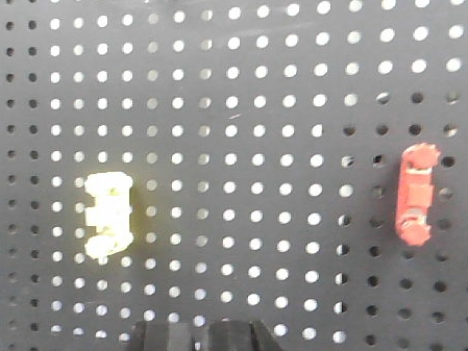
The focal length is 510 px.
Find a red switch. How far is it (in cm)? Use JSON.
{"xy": [414, 192], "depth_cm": 25.3}
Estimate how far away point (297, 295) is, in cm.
28.9
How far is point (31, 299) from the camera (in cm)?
33.7
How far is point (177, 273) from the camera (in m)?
0.308
